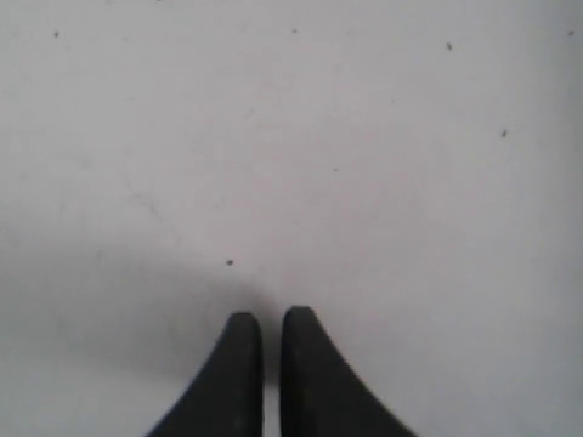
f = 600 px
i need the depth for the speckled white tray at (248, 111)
Approximately 0.131 meters
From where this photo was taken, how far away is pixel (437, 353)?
Approximately 0.130 meters
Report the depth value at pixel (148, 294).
Approximately 0.137 meters
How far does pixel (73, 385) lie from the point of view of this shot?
Approximately 0.141 meters
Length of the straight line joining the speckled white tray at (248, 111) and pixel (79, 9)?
Approximately 0.046 meters
